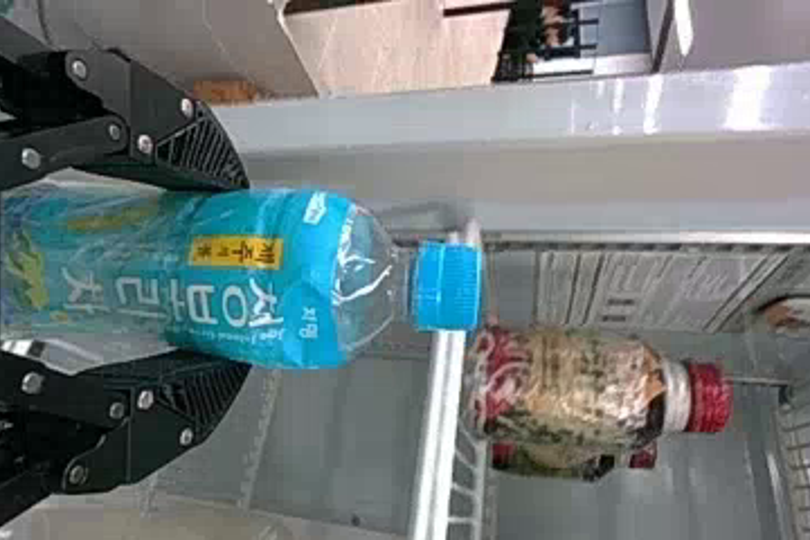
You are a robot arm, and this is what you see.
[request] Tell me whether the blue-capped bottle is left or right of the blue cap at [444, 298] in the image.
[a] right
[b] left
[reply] [b]
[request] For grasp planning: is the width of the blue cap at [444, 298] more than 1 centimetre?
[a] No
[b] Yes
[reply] [b]
